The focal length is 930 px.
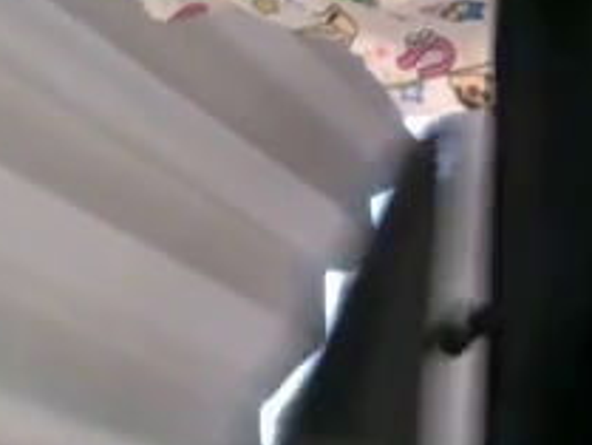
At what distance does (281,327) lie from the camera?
154.7 centimetres

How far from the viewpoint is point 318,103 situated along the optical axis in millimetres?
1500

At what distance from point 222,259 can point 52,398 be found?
11.98 inches

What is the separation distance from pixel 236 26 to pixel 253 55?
0.172ft

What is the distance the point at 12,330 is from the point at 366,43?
2.269 ft

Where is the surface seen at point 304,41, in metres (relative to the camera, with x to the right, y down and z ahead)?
(0.018, -0.283, 1.455)

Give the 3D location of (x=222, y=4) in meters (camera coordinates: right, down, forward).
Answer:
(-0.070, -0.220, 0.951)

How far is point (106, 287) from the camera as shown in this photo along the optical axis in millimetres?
1359

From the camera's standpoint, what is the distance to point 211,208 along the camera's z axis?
1.450 metres

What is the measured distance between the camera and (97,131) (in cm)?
131.7

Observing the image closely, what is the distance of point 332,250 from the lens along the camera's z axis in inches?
62.67

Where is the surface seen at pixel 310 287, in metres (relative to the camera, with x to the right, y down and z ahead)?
(0.031, 0.109, 1.585)

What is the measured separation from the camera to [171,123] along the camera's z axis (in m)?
1.366

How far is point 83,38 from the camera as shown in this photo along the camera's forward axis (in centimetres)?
126.2

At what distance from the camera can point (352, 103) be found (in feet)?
5.054

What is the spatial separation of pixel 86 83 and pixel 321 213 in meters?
0.447

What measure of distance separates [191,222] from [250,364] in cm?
27.1
